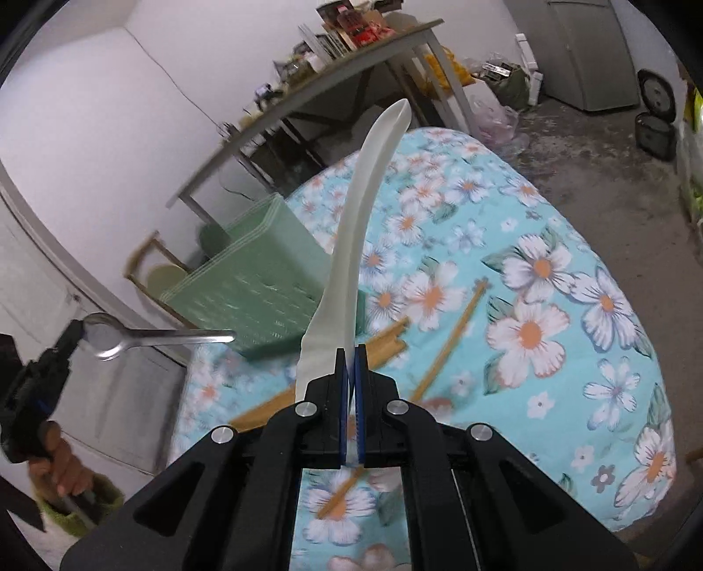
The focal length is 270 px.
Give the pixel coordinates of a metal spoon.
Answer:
(132, 337)

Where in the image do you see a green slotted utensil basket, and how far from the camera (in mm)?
(251, 286), 224 mm

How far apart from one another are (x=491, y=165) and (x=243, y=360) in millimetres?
427

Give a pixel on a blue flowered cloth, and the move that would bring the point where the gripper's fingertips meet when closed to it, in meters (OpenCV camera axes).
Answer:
(549, 272), offset (0.163, -0.051, 0.047)

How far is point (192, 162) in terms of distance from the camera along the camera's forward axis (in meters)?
1.622

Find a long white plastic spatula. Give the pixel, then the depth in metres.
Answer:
(356,229), 0.114 metres

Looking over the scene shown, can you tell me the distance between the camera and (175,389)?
4.687 ft

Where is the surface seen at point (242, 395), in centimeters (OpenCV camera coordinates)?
(-12.9, 12.9, 29.6)

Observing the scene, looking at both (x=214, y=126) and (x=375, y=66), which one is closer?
(x=375, y=66)

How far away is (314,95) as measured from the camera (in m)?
0.638

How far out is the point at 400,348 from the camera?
22.0cm

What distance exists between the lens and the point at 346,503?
6.22 inches

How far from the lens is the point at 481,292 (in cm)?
20.8

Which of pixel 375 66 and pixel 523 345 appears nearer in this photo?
pixel 523 345

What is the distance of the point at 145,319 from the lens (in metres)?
1.161

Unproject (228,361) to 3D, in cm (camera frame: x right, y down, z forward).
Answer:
(-17.4, 10.4, 35.6)

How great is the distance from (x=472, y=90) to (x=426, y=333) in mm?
1564

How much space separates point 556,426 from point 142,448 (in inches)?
74.10

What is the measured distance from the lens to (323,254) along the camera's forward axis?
24.7 cm

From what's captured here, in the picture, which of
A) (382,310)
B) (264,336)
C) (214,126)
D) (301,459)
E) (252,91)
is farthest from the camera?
(214,126)

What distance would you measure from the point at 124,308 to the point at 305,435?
159.7cm
